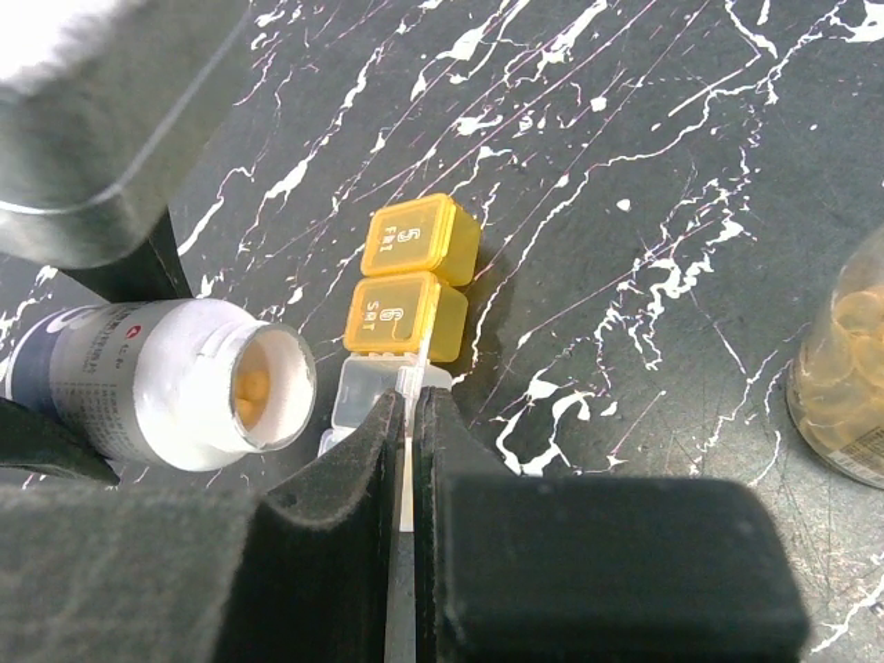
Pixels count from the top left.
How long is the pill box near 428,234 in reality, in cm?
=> 4.1 cm or so.
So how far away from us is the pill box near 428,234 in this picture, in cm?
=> 18.7 cm, roughly.
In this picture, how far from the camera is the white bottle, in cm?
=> 13.9 cm or so.
